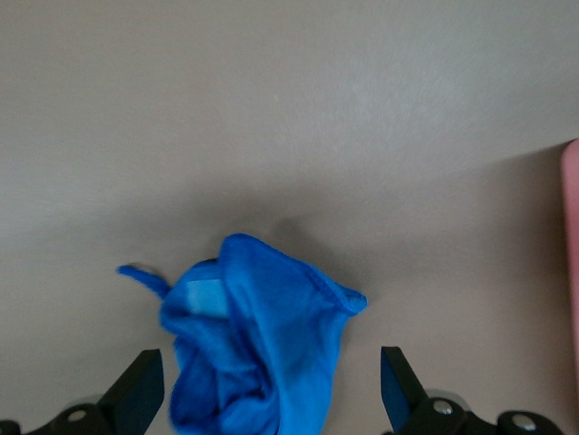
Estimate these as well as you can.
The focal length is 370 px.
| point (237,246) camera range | 21.4 centimetres |
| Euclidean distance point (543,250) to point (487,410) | 11.7 centimetres |
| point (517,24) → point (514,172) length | 8.6 centimetres |
